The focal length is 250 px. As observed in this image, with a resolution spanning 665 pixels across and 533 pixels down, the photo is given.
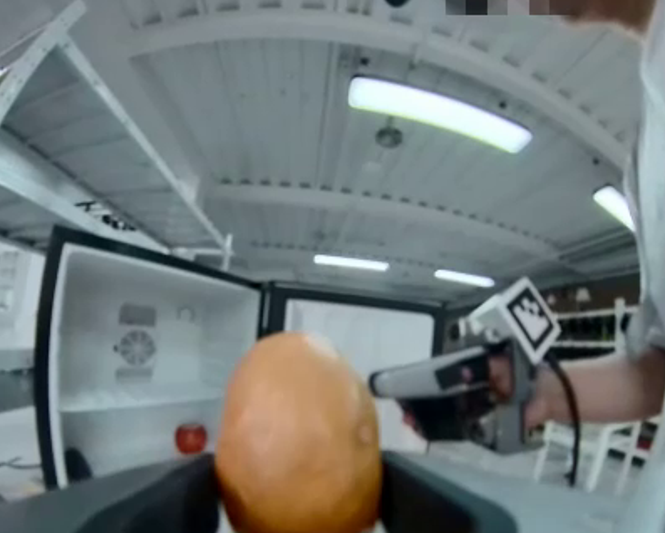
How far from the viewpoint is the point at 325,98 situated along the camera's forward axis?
1.852 metres

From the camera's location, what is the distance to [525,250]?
11.551 feet

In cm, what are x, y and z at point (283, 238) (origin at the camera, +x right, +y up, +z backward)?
(-82.9, 49.5, -438.9)

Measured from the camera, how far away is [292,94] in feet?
5.967

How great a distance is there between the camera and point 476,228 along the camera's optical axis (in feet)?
10.761

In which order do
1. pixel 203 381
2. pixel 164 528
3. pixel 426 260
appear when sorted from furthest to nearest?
1. pixel 426 260
2. pixel 203 381
3. pixel 164 528

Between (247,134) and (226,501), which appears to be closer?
(226,501)

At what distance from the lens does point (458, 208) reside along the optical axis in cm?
314.2

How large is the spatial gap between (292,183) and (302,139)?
28.60 inches

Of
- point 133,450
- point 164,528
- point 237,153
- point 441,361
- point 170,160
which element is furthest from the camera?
point 237,153

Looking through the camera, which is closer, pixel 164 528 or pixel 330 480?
pixel 164 528

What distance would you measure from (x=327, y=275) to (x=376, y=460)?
5757mm

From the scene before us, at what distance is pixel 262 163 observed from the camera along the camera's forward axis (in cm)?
261.3

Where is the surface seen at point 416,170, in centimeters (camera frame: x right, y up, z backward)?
(85.4, 99.8, -259.8)

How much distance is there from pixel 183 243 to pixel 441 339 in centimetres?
212.0

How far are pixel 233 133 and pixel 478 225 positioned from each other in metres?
3.080

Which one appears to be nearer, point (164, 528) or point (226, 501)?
point (164, 528)

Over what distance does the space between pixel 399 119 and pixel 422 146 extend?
0.382 meters

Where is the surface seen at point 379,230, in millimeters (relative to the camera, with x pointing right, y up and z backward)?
(709, 553, -3925)

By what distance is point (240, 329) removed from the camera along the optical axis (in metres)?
0.527

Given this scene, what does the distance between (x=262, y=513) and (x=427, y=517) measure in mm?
62

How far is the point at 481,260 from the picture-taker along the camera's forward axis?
4561mm

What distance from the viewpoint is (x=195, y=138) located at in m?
2.173
